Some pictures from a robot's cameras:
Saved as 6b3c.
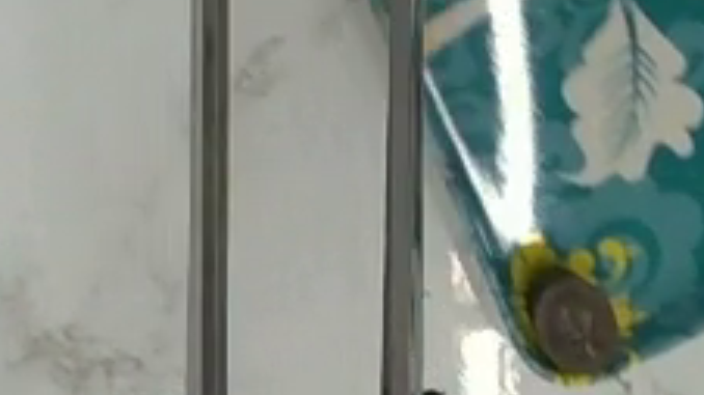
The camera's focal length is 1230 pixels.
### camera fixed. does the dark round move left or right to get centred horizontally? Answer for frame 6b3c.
left

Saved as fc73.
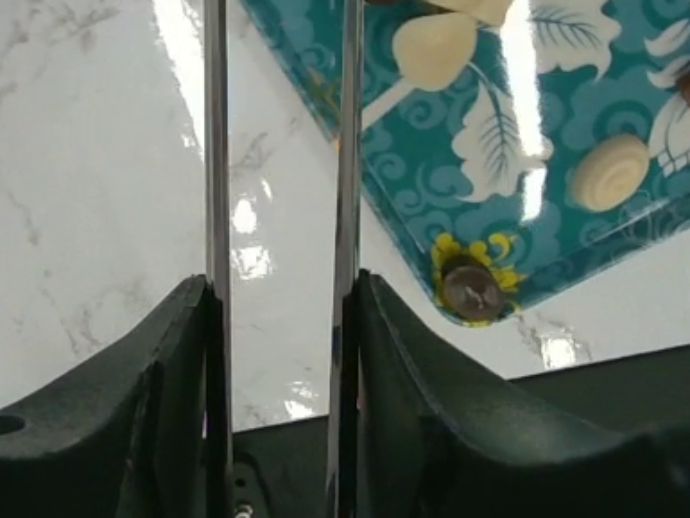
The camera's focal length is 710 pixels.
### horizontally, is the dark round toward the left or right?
right

